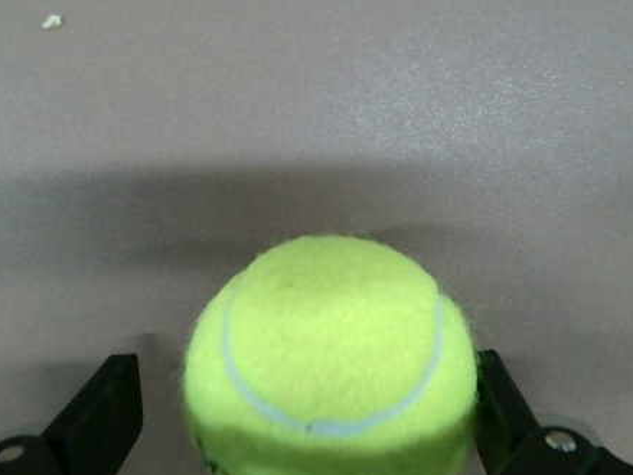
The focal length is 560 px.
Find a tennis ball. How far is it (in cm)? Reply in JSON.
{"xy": [330, 376], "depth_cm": 10.8}
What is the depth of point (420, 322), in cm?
11.7
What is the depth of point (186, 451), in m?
0.164
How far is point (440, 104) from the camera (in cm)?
16.4
